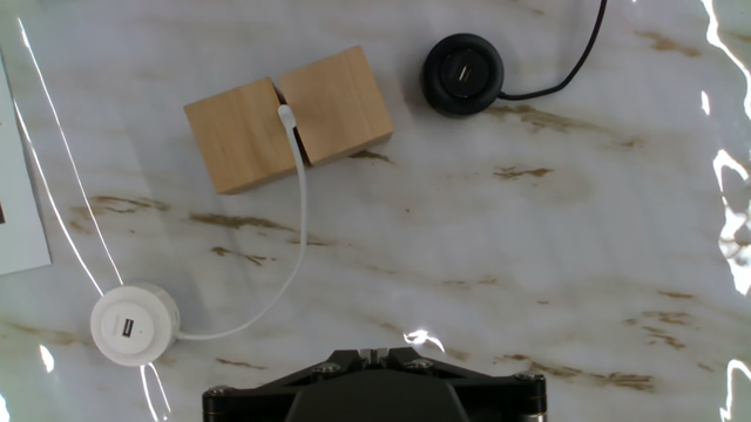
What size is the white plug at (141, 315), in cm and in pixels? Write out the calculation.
Physical size ≈ 6.1 cm
Edges: (104, 353), (165, 292)
Size in the image = sqrt((165 - 104)^2 + (353 - 292)^2) = 86 px
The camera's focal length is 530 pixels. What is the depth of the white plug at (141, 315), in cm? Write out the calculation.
Distance = focal length * physical size / size in the image = 530 * 6.1 / 86 = 37.6 cm
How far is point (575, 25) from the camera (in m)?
0.411
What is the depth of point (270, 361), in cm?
41.1
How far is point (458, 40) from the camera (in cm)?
38.7
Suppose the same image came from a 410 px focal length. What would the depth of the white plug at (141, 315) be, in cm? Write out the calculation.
Distance = focal length * physical size / size in the image = 410 * 6.1 / 86 = 29.1 cm
